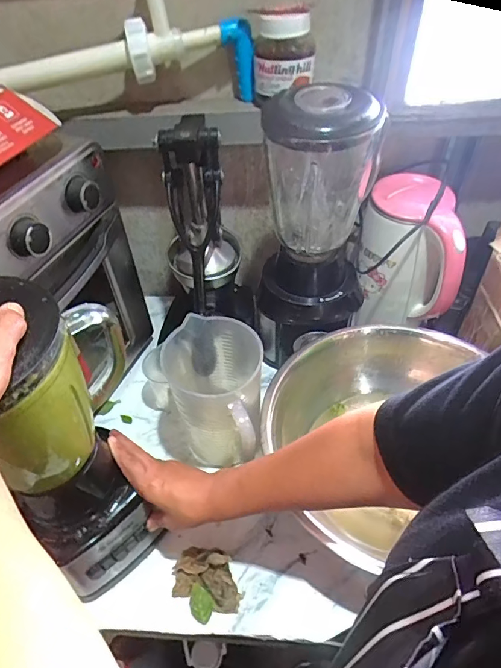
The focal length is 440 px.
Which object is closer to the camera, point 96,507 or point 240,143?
point 96,507

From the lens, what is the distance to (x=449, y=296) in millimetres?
717

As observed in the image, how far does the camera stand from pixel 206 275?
2.221 ft

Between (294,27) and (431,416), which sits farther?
(294,27)

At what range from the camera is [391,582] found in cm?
25.1

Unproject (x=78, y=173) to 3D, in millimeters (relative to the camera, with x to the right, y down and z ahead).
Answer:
(-206, -190, 520)

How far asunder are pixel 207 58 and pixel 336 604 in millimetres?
748

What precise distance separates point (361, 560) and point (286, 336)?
0.38 m

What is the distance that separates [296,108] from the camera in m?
0.51

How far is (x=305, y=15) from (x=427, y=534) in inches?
23.06

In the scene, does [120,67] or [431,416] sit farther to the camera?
[120,67]

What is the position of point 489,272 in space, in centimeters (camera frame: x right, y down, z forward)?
(34.5, -8.7, 65.5)

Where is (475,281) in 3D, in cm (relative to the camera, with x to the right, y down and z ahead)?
(36.0, -8.2, 72.3)

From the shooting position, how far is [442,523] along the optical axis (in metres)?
0.24

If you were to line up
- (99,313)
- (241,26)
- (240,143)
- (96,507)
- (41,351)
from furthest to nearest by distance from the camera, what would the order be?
(240,143), (241,26), (96,507), (99,313), (41,351)

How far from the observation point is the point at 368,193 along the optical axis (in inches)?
25.97

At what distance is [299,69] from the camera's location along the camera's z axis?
1.904 ft

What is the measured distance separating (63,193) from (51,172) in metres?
0.03

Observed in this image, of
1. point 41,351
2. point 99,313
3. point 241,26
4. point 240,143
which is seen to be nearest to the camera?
point 41,351

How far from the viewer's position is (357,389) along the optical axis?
0.70 metres

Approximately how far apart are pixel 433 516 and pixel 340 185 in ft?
1.33

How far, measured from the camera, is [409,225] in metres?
0.66

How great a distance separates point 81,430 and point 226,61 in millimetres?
534
